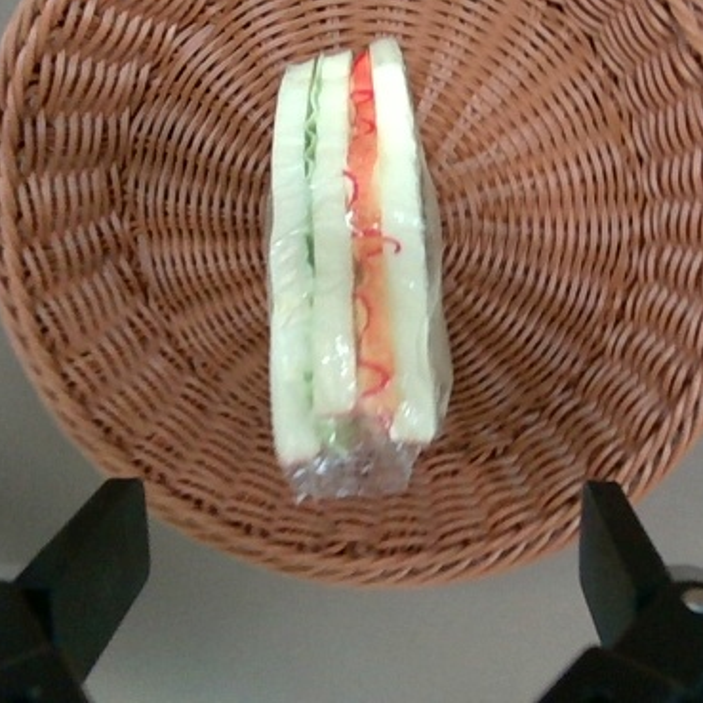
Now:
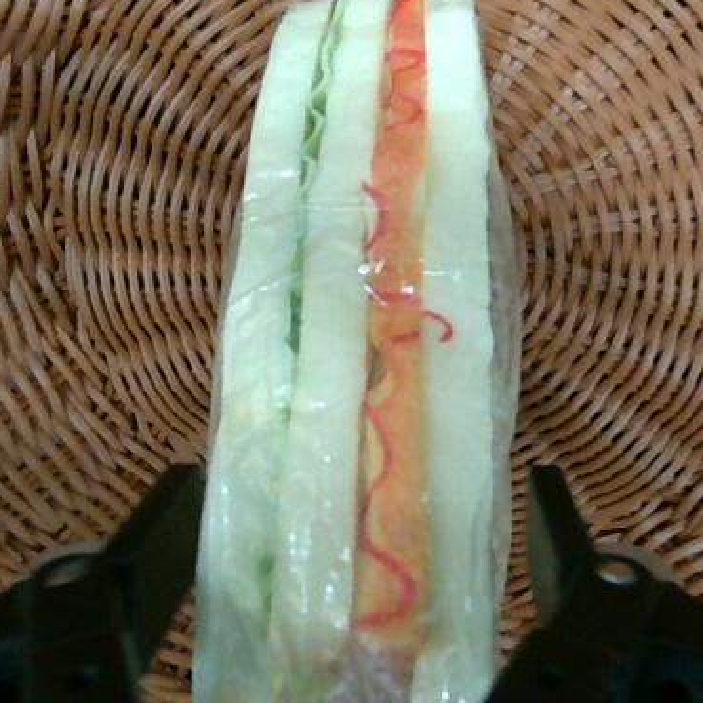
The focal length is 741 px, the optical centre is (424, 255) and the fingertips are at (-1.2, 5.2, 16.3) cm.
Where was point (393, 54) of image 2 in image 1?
[354, 93]
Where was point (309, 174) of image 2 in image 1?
[310, 168]
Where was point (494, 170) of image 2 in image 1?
[420, 157]
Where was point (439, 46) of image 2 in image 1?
[381, 87]
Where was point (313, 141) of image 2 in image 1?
[311, 149]
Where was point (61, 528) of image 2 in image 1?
[152, 434]
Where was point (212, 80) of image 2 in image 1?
[236, 119]
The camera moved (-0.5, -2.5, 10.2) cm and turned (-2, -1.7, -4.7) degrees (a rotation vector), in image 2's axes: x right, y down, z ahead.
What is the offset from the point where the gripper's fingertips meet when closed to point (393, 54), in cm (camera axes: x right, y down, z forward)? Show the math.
In image 1: (354, 93)
Lens distortion: small
Corrected for the turn = (354, 93) rotated by (2, 1.7, 4.7) degrees = (390, 62)
Parallax in y = 62 - 54 = 8 px, too small to triangulate
Estimated depth ≈ 15.6 cm
Right of the camera = (x - centre x) * depth / focal length = (393 - 424) * 15.6 / 741 = -0.7 cm
Down from the camera = (y - centre y) * depth / focal length = (54 - 255) * 15.6 / 741 = -4.2 cm
From the fingertips = (right, down, depth) - fingertips = (-0.7, -4.2, 15.6) - (-1.2, 5.2, 16.3) = (0.5, -9.4, -0.7) cm
If I closed now, would that point be between the fingertips? no
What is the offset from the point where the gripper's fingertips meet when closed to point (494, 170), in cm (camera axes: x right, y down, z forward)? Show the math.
In image 1: (420, 157)
Lens distortion: small
Corrected for the turn = (420, 157) rotated by (2, 1.7, 4.7) degrees = (451, 131)
Parallax in x = 451 - 494 = -43 px
Pixels from centre = 451 - 424 = 27 px
Depth = (focal length * move right - pixels from centre * move ahead) / parallax = (741 * (-0.5) - 27 * 10.2) / (-43) = (-370.5 - 275.4) / (-43) = -645.9 / (-43) = 15.0 cm
Right of the camera = (x - centre x) * depth / focal length = (494 - 424) * 15.0 / 741 = 1.4 cm
Down from the camera = (y - centre y) * depth / focal length = (170 - 255) * 15.0 / 741 = -1.7 cm
From the fingertips = (right, down, depth) - fingertips = (1.4, -1.7, 15.0) - (-1.2, 5.2, 16.3) = (2.6, -6.9, -1.3) cm
If I closed now, would that point be between the fingertips? no
